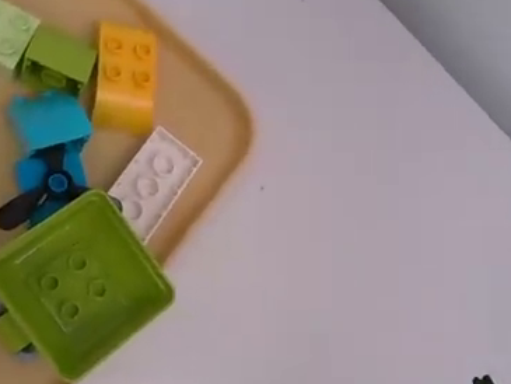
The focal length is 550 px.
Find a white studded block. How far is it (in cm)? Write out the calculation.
Location: (154, 178)
Opposite edges: (127, 165), (175, 201)
Size in the image = sqrt((175 - 127)**2 + (201 - 165)**2) = 60 px
True size ~ 3.3 cm
Depth = focal length * true size / size in the image = 550 * 3.3 / 60 = 30.2 cm
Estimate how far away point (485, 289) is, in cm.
38.6
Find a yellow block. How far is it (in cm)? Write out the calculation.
Location: (126, 69)
Opposite edges: (122, 129), (130, 29)
Size in the image = sqrt((130 - 122)**2 + (129 - 29)**2) = 100 px
True size ~ 5.6 cm
Depth = focal length * true size / size in the image = 550 * 5.6 / 100 = 30.8 cm
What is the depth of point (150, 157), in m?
0.303
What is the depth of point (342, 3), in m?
0.390
